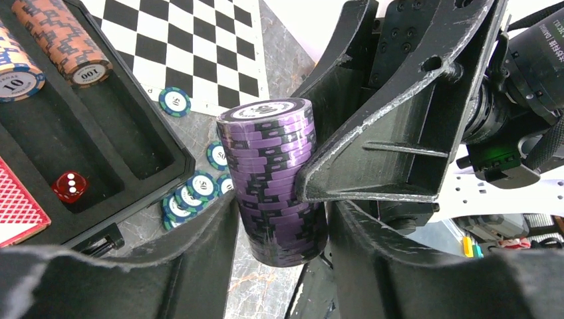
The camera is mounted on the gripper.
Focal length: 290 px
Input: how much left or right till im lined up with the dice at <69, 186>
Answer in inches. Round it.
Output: left by 6 in
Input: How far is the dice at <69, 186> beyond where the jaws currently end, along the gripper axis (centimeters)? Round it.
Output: approx. 4 cm
